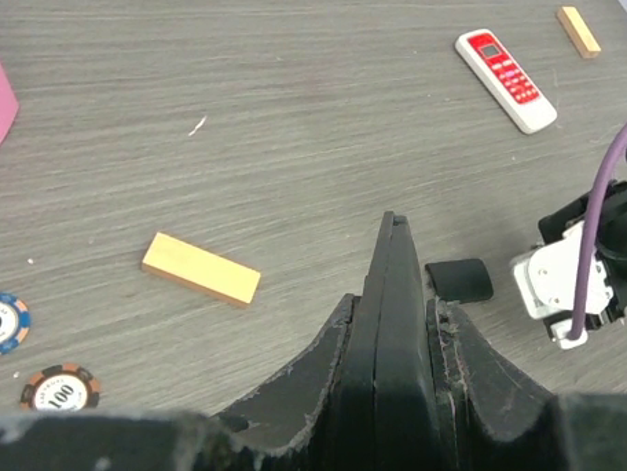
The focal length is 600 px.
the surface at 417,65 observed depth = 610 mm
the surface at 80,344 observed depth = 393 mm
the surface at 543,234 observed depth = 416 mm
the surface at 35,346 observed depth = 387 mm
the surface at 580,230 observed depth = 383 mm
